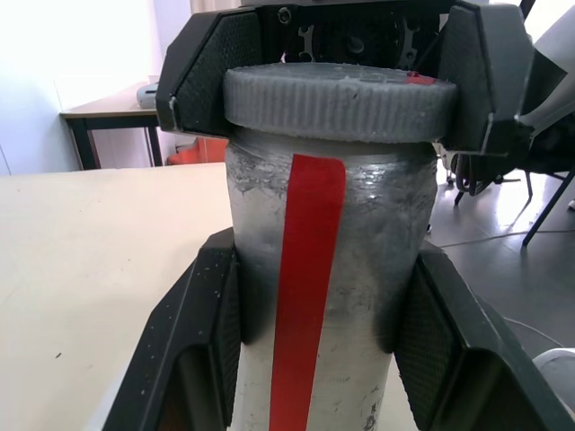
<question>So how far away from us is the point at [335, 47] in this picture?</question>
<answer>10.2 centimetres.</answer>
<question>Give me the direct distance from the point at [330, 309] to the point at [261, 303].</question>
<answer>About 1.5 centimetres apart.</answer>
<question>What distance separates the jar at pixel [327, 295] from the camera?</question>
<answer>The jar at pixel [327, 295] sits about 6.9 centimetres away.</answer>
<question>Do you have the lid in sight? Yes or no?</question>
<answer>Yes.</answer>
